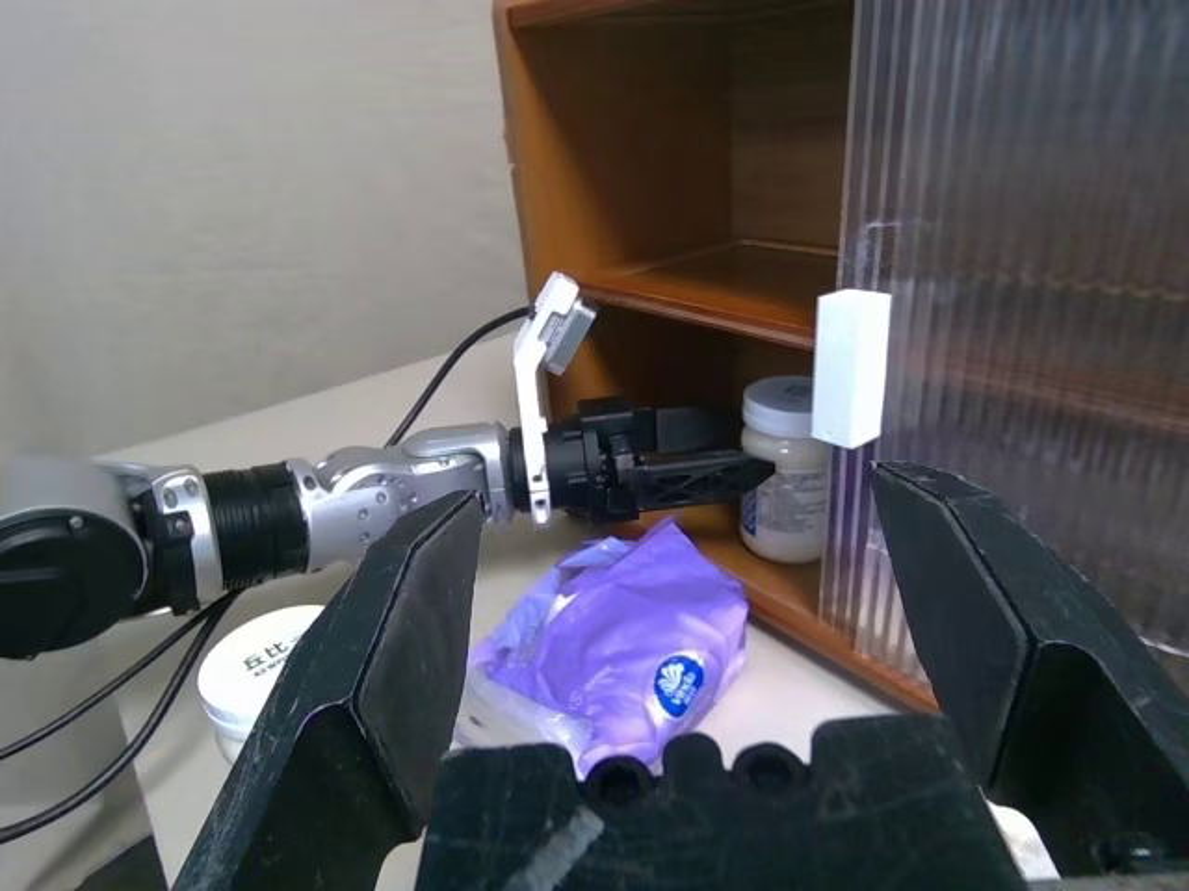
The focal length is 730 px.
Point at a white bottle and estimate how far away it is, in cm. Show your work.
Location: (783, 518)
Endpoints: (783, 561), (787, 377)
Size in the image = sqrt((787 - 783)^2 + (561 - 377)^2) = 184 px
Actual size ≈ 9.8 cm
Distance from the camera = focal length * actual size / size in the image = 730 * 9.8 / 184 = 38.9 cm
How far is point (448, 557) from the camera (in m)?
0.10
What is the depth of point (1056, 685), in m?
0.07
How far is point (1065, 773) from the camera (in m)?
0.07
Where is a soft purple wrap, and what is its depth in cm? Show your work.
Location: (625, 641)
Endpoints: (550, 572), (699, 717)
Size in the image = sqrt((699 - 550)^2 + (717 - 572)^2) = 208 px
Actual size ≈ 8.8 cm
Distance from the camera = focal length * actual size / size in the image = 730 * 8.8 / 208 = 30.9 cm
